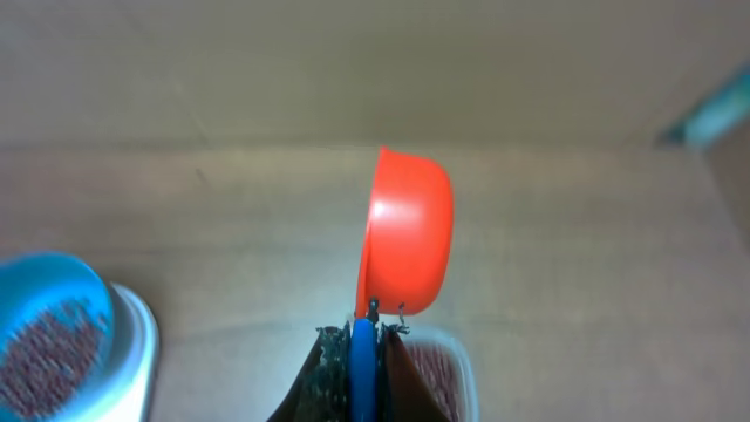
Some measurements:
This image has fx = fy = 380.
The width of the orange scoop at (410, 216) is 1.1 inches.
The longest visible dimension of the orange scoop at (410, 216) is 2.2 inches.
